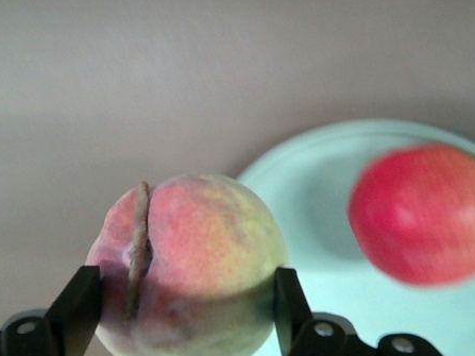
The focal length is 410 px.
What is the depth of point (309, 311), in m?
0.122
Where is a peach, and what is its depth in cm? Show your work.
Pixel: (187, 251)
Endpoints: (104, 288), (286, 261)
Size in the image = sqrt((286 - 104)^2 + (288 - 261)^2) = 184 px
Actual size ≈ 6.8 cm
Depth = focal length * actual size / size in the image = 410 * 6.8 / 184 = 15.2 cm
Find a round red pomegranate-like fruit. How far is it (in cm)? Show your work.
Pixel: (428, 213)
Endpoints: (399, 150), (457, 281)
Size in the image = sqrt((457 - 399)^2 + (281 - 150)^2) = 143 px
Actual size ≈ 7.2 cm
Depth = focal length * actual size / size in the image = 410 * 7.2 / 143 = 20.6 cm
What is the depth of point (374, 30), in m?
0.266
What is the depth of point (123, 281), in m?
0.147
